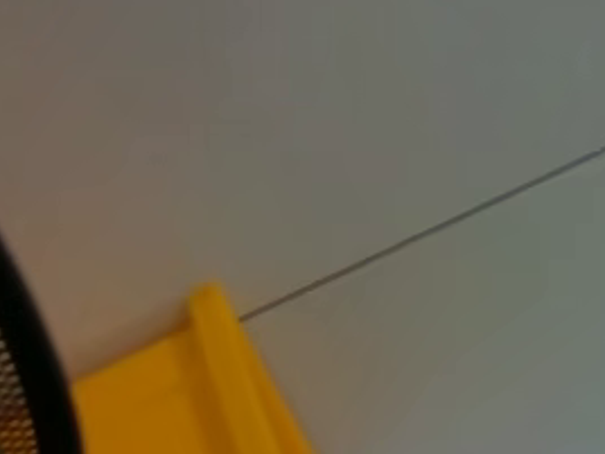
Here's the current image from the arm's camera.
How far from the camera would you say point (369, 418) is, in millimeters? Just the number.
531

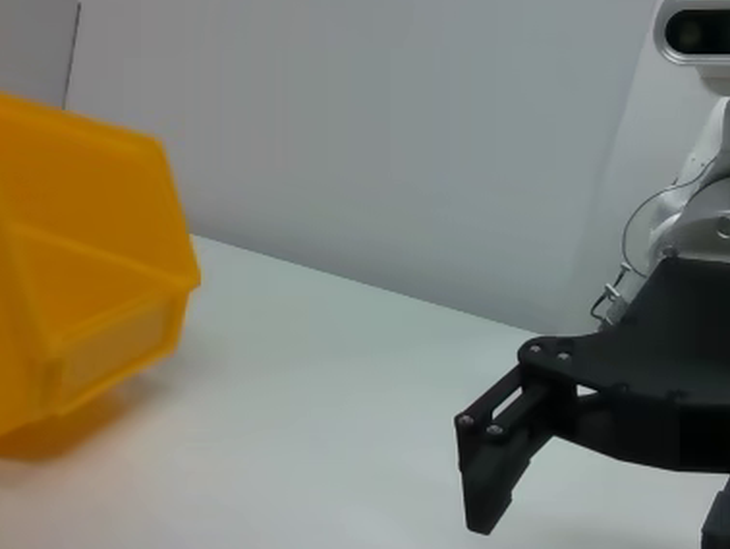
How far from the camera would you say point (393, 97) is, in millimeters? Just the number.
839

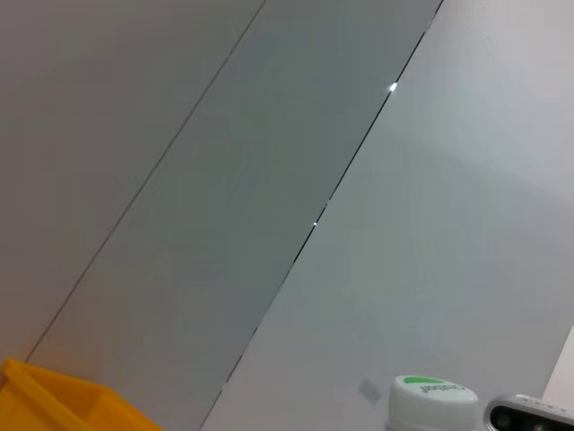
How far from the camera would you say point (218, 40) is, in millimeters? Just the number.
535

